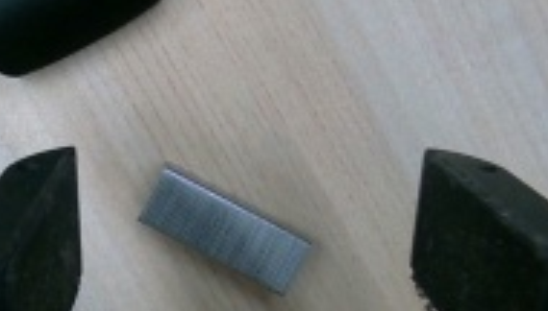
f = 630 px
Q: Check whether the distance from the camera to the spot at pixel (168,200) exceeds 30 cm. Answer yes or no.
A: no
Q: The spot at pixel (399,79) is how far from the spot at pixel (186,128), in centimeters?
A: 4.7 cm
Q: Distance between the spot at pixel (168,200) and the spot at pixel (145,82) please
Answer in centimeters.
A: 2.6 cm
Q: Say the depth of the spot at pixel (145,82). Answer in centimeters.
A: 13.2 cm
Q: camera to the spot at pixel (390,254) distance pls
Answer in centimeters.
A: 14.1 cm
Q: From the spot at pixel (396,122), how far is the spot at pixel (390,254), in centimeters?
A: 2.9 cm
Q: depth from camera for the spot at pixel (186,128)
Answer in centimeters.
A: 13.4 cm
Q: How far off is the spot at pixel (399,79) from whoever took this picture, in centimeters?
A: 13.9 cm
